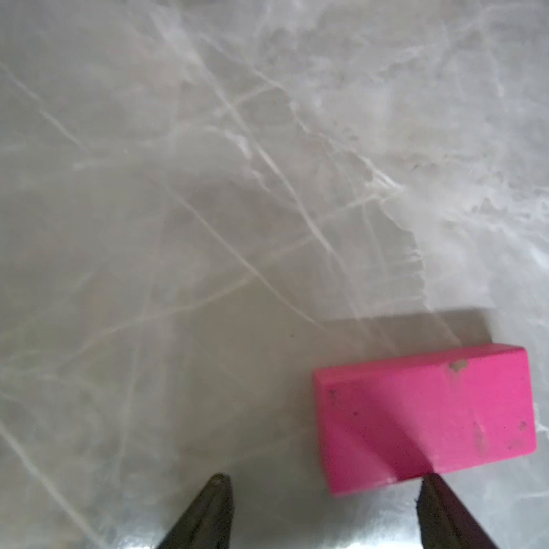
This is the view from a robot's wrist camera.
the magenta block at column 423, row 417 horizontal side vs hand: right
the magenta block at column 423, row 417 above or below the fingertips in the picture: above
